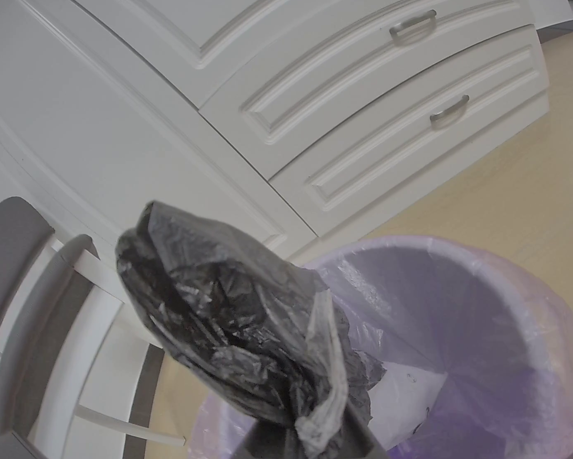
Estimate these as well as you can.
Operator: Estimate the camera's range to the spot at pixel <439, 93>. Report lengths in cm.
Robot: About 33.6 centimetres.
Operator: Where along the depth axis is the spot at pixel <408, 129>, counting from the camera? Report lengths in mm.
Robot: About 380 millimetres.
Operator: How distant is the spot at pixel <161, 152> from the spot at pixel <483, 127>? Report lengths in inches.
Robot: About 27.4 inches.
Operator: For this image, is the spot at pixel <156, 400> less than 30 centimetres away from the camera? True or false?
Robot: False.
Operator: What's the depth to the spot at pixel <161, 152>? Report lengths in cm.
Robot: About 38.2 centimetres.
